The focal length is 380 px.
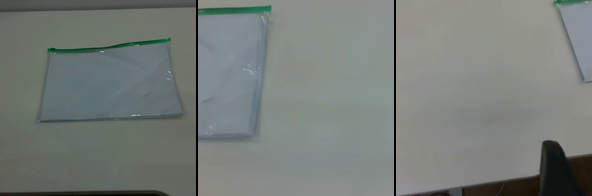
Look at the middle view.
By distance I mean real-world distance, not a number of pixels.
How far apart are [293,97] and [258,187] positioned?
14.1 cm

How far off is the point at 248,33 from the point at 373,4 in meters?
0.221

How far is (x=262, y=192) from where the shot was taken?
0.484 metres

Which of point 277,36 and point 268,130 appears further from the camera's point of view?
point 277,36

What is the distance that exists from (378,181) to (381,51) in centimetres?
21.6

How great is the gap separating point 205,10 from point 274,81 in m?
0.188

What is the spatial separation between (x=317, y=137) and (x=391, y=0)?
0.979 ft

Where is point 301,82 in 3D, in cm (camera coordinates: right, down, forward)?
(0.8, -2.4, 57.0)

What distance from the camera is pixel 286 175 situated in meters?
0.494

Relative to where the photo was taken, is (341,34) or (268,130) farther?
(341,34)

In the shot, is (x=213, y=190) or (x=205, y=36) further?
(x=205, y=36)

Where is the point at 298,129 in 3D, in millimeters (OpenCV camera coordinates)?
(3, 44, 528)

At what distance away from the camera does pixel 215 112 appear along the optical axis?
546 millimetres

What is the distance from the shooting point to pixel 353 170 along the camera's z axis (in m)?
0.495

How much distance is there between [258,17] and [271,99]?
16.2cm

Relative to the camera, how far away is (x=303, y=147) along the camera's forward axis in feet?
1.686

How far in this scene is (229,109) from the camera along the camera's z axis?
1.799 ft

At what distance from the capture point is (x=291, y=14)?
2.119 feet

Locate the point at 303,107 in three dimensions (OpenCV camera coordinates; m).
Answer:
(0.011, 0.014, 0.547)

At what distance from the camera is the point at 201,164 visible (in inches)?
19.91

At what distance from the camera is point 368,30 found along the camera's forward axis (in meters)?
0.623
